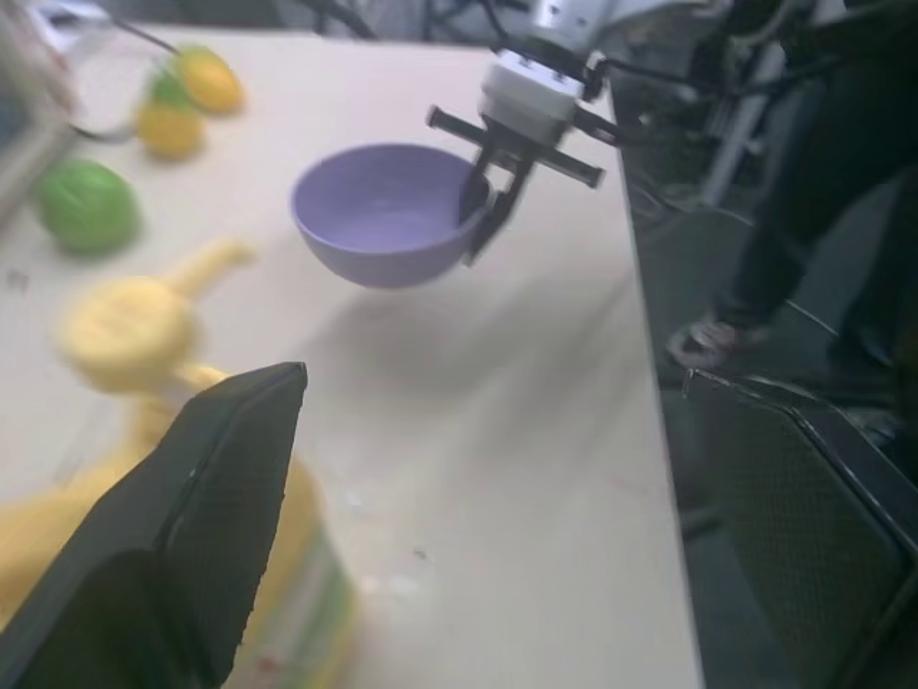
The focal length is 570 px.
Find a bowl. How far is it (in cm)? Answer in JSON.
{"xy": [387, 213], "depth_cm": 40.8}
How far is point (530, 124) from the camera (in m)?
0.322
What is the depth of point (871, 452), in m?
0.066
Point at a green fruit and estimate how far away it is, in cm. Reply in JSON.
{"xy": [86, 207], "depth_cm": 43.5}
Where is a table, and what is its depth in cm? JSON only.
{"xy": [518, 431], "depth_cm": 35.9}
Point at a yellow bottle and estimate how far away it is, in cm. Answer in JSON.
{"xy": [128, 325], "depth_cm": 15.2}
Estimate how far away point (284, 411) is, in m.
0.088
